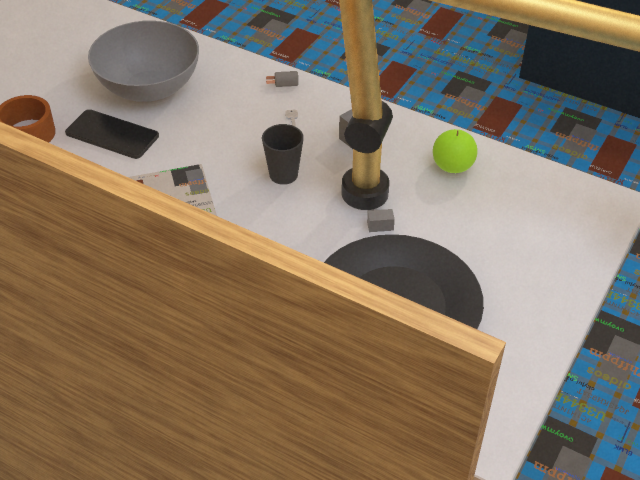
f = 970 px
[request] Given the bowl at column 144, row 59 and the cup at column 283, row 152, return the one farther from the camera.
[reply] The bowl
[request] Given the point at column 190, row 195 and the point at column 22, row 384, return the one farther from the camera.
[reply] The point at column 190, row 195
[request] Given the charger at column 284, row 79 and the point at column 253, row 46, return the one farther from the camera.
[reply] The point at column 253, row 46
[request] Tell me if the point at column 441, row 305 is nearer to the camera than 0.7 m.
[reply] Nope
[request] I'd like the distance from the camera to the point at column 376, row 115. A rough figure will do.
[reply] About 1.4 m
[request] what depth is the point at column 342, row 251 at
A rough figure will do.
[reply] About 1.5 m
